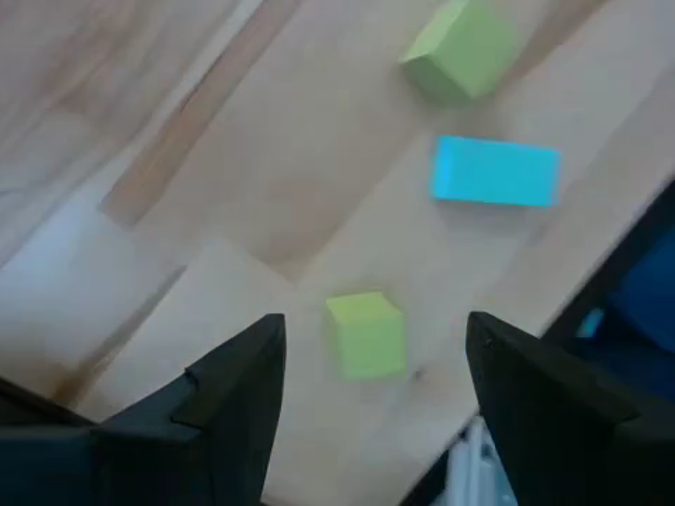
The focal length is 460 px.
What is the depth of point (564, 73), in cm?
23.2
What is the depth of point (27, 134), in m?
0.173
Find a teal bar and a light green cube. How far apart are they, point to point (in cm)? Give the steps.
Teal bar: at (494, 172), depth ≈ 21.4 cm
Light green cube: at (366, 335), depth ≈ 20.3 cm
Gap in the image plane ≈ 9.6 cm
Depth gap = 21.4 - 20.3 = 1.1 cm
Distance = sqrt(gap in the image plane^2 + depth gap^2) = sqrt(9.6^2 + 1.1^2) = 9.7 cm
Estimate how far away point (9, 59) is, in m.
0.165
